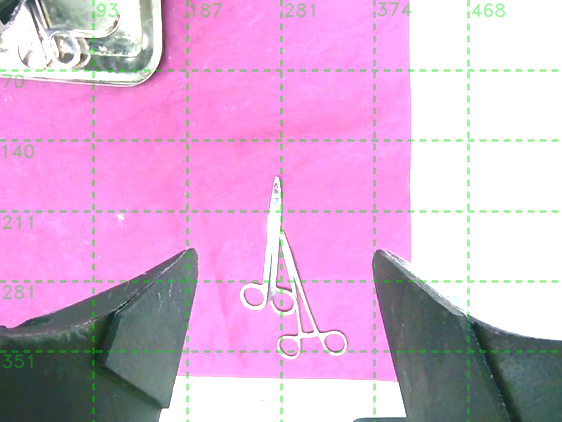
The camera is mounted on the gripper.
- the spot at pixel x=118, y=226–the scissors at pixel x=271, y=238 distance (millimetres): 150
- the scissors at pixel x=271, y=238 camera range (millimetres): 315
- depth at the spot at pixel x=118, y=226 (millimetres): 332
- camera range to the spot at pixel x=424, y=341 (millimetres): 95
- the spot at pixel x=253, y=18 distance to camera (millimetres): 255
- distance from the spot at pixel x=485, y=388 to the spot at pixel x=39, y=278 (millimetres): 432
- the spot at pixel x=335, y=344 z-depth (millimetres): 345
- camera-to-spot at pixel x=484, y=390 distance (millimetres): 67
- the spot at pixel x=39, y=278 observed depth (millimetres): 368
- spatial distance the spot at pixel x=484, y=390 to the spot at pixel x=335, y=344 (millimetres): 294
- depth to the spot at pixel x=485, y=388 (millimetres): 66
